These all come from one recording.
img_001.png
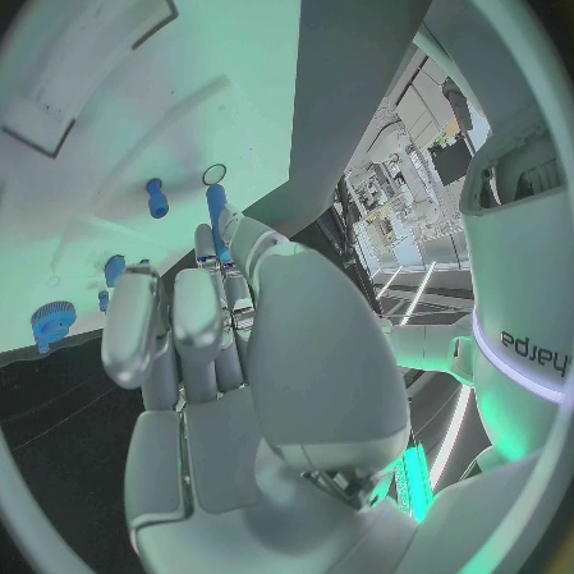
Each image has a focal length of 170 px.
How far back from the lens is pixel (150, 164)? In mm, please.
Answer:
76 millimetres
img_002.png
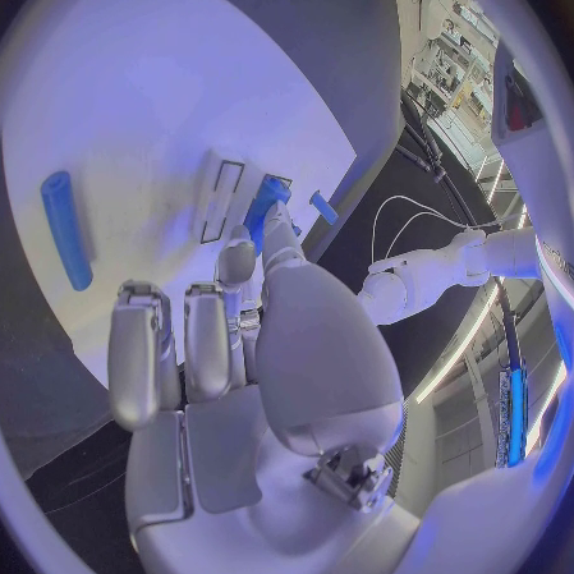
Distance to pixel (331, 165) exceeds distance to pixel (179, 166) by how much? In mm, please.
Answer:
146 millimetres
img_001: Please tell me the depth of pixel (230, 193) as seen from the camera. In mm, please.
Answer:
172 millimetres
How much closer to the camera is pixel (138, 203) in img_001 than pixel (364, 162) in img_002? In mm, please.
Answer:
252 millimetres
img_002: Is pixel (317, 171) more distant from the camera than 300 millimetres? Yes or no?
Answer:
no
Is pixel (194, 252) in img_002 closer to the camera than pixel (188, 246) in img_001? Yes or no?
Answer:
yes
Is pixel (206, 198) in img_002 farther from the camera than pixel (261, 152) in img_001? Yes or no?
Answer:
no
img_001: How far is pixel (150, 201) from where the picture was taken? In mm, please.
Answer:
86 millimetres
